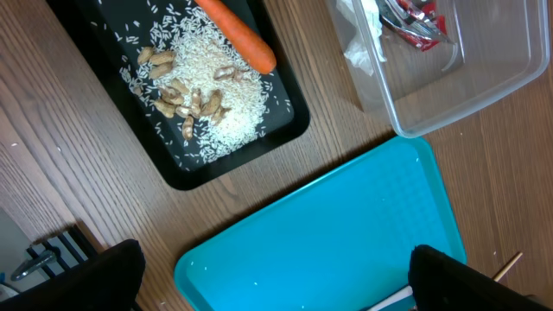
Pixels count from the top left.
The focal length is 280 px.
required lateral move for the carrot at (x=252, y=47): Left.
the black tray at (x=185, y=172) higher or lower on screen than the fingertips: Higher.
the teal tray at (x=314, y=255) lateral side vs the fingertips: Right.
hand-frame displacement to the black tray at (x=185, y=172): 4.7 inches to the left, 4.1 inches down, 9.5 inches forward.
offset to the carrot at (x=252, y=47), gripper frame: 1.1 inches to the left, 1.7 inches up, 10.2 inches forward.
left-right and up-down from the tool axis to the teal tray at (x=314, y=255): 2.2 inches to the right, 10.0 inches down.
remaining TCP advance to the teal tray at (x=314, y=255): 9.8 inches.
